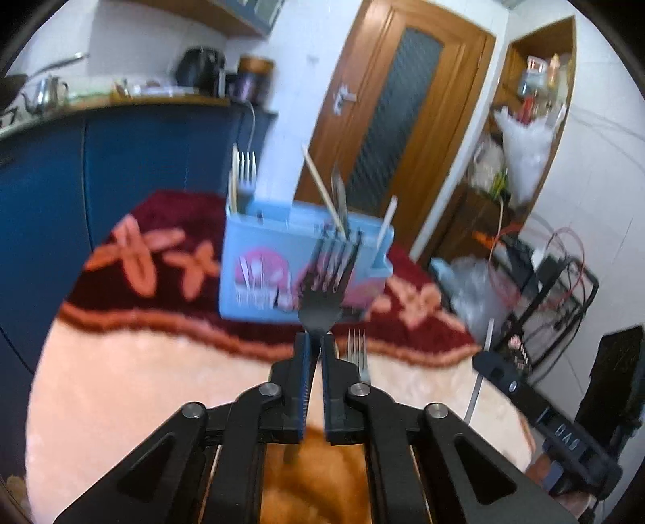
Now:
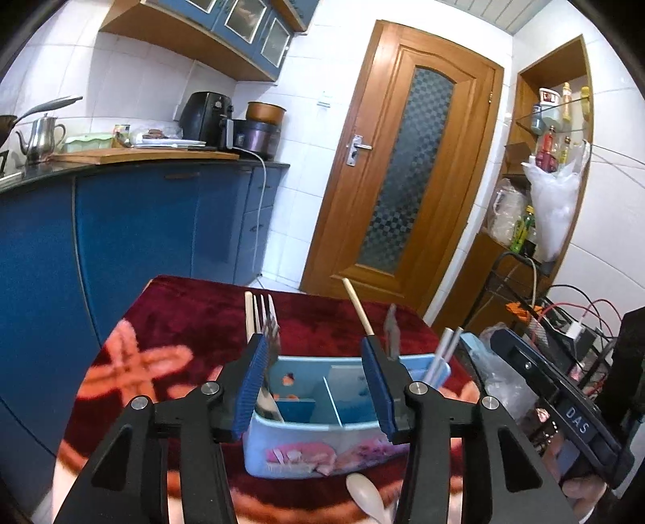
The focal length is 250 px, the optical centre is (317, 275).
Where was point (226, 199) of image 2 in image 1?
[217, 141]
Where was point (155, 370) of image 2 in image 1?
[153, 245]
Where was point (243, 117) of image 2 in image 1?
[235, 70]
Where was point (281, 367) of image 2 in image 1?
[253, 207]
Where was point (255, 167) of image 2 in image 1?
[245, 113]
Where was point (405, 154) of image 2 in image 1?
[389, 106]
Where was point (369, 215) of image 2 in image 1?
[353, 160]
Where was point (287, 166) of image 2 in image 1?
[276, 114]
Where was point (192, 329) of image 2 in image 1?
[185, 221]
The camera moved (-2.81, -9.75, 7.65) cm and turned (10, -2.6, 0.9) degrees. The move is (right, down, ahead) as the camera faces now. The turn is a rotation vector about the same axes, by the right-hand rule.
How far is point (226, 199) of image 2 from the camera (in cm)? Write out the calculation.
Same point in image 1: (217, 141)
Lens distortion: too large to triangulate
Depth by eye ≈ 95.3 cm
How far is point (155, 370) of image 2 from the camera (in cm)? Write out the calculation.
Same point in image 1: (153, 245)
Lens distortion: too large to triangulate
Depth by eye ≈ 23.3 cm
